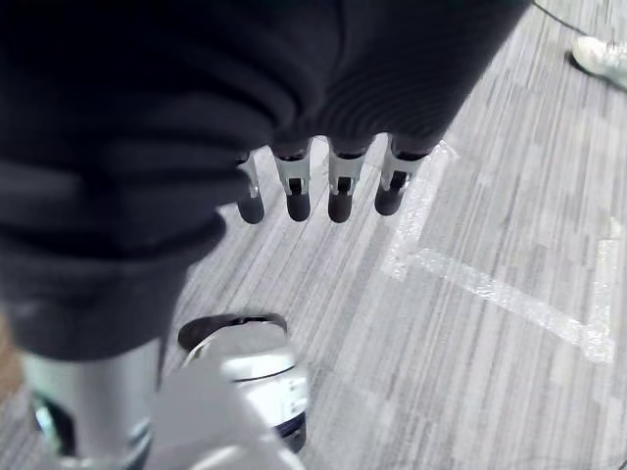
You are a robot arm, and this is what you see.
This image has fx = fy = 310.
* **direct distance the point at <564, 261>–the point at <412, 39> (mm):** 780
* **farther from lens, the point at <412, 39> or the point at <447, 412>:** point at <447, 412>
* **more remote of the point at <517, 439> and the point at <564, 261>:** point at <564, 261>
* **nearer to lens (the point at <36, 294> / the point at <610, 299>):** point at <36, 294>
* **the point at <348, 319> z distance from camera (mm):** 565
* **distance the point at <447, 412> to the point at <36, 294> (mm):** 633
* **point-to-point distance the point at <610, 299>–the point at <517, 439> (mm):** 346
